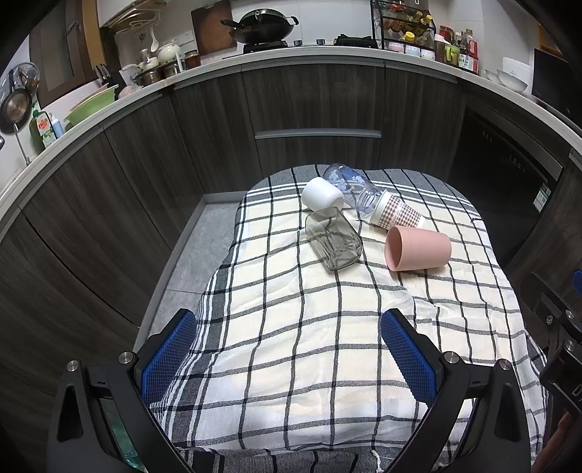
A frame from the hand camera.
Q: Which would the camera see as farther away: point (132,331) or point (414,128)?
A: Point (414,128).
Q: Which is the far one, point (174,178) or point (345,255)?
A: Point (174,178).
Q: Check: point (465,143) nearer than 50 cm to camera?
A: Nope.
Q: What is the distance between the camera and point (105,285)?
A: ~56.0 cm.
Q: Is point (361,172) more distant from the camera than 30 cm?
A: Yep.
